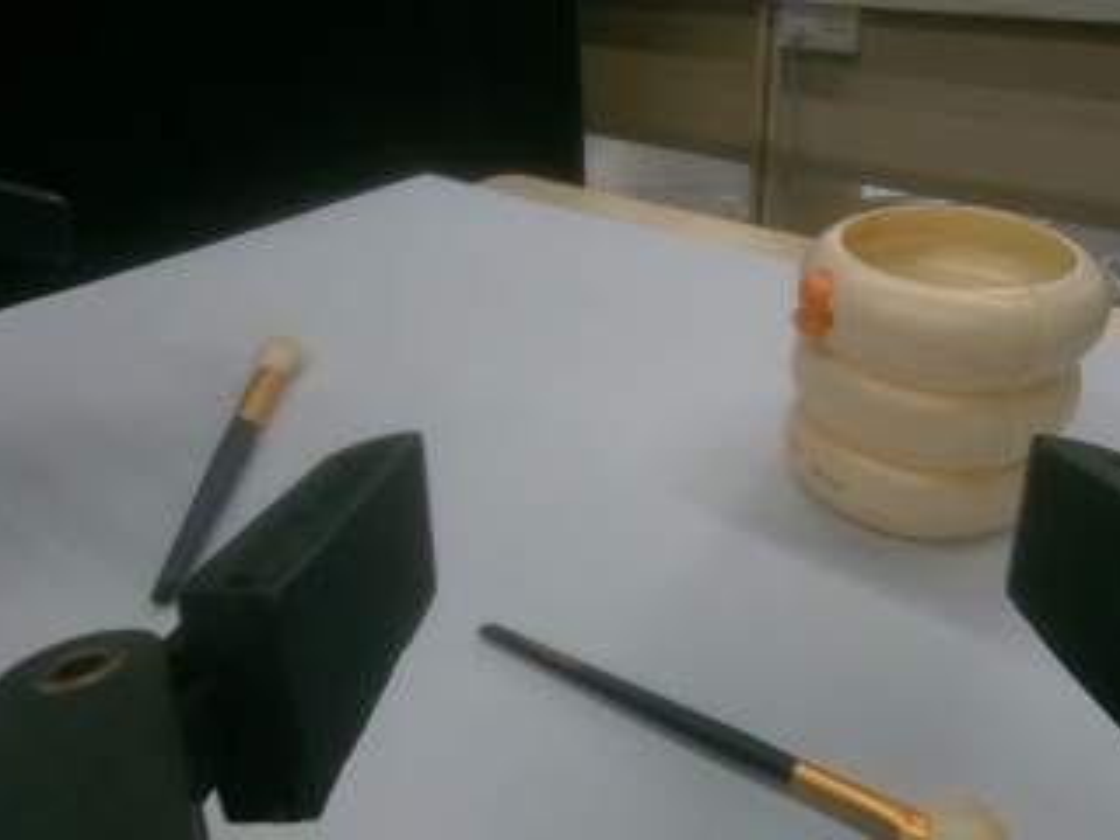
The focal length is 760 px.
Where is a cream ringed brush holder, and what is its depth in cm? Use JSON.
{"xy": [953, 313], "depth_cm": 22.5}
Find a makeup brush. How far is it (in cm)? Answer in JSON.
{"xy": [708, 729], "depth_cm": 21.4}
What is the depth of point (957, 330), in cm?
22.5
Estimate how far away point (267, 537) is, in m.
0.07
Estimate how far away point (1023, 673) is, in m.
0.23
